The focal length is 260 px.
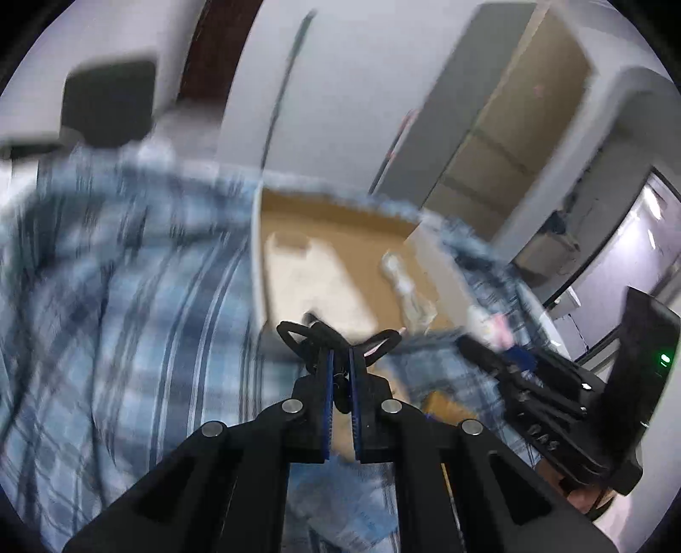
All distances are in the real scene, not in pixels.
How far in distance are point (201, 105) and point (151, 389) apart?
405.8 cm

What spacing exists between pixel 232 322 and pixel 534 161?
137.9cm

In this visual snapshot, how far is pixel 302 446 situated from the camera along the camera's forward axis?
2.60 inches

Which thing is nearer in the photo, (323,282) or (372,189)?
(323,282)

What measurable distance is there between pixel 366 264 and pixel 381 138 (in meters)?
1.228

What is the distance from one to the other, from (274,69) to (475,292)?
4.036 feet

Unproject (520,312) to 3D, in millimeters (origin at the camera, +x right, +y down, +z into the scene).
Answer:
(292, 41, 351)

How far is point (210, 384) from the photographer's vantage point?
0.525ft

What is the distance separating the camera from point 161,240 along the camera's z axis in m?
0.204

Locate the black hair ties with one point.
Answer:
(336, 340)

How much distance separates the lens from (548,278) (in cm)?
201.9

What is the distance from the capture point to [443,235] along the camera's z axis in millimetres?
406

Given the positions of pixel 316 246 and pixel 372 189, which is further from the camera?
pixel 372 189

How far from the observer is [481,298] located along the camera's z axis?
377 mm

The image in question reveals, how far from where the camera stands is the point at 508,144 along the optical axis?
32.43 inches

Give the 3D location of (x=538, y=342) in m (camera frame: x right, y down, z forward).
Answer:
(0.319, 0.089, 0.326)

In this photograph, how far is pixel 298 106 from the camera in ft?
3.412
